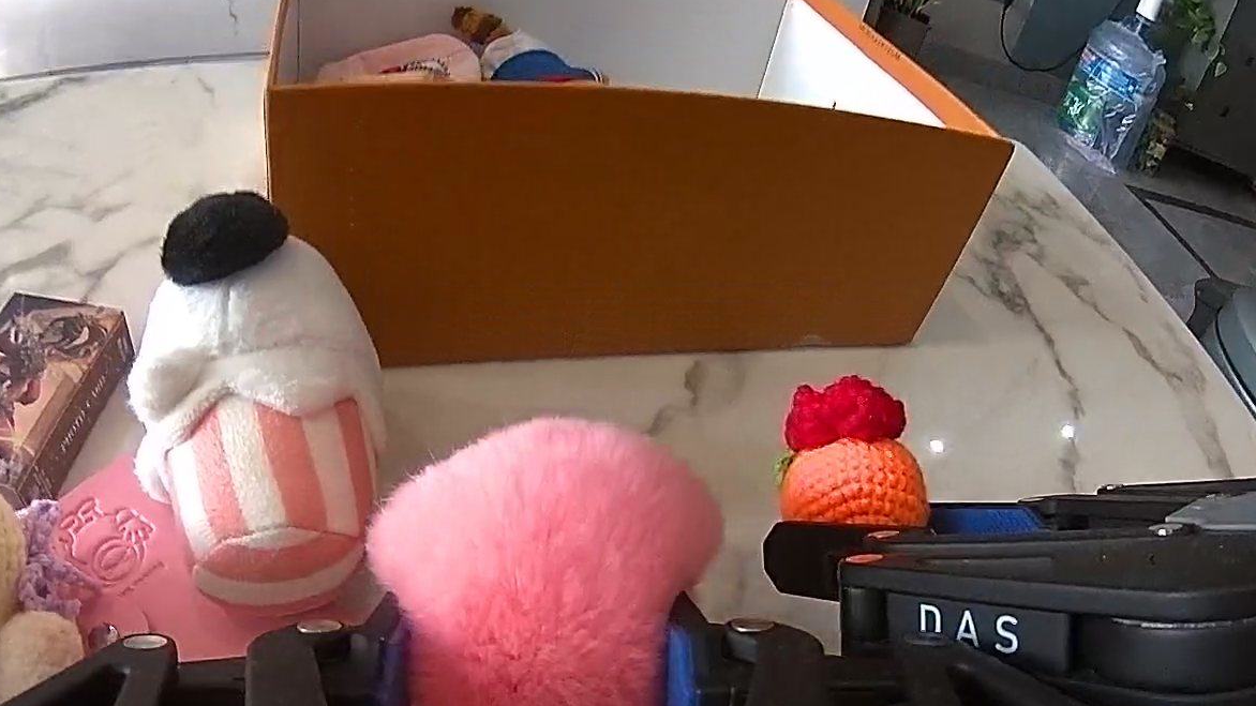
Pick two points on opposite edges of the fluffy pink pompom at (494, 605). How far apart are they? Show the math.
Real span ≈ 4.5 cm
Endpoints: (387, 589), (665, 631)
Span in pixels = √((665 − 387)² + (631 − 589)²) = 281 px
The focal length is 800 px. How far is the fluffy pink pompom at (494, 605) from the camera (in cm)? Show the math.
Depth = focal length × real span ÷ span in pixels = 800 × 4.5 ÷ 281 = 12.8 cm
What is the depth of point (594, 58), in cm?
43.7
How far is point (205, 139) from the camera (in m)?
0.400
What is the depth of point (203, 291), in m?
0.190
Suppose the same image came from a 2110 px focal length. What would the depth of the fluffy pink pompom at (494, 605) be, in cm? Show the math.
Depth = focal length × real span ÷ span in pixels = 2110 × 4.5 ÷ 281 = 33.8 cm
